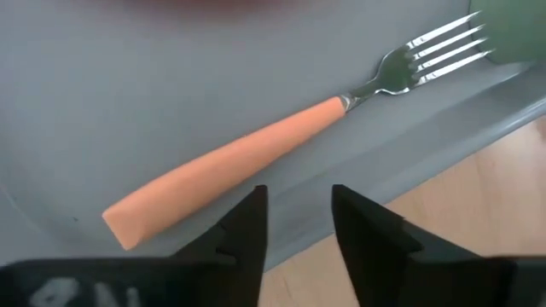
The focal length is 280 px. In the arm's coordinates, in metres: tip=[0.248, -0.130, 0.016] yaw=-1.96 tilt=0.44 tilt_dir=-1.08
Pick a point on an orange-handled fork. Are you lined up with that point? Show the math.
Orange-handled fork: pixel (247, 158)
Going straight down, the gripper lands at: (279, 191)
Offset right in the image ≈ -0.019 m
Offset up in the image ≈ 0.016 m
Image right, in the arm's axes = (cos(yaw), sin(yaw)) = (cos(-1.96), sin(-1.96)) = (-0.379, -0.925)
Image up, in the arm's axes = (-sin(yaw), cos(yaw)) = (0.925, -0.379)
Move = offset right × image right + offset up × image up = -0.019 × (-0.379, -0.925) + 0.016 × (0.925, -0.379) = (0.022, 0.012) m
New position = tip + move = (0.248, -0.130) + (0.022, 0.012) = (0.270, -0.118) m
Distance to move = √(0.022² + 0.012²) = 0.025 m
Lined up (within 0.02 m)? 0.025 ≥ 0.02, so no
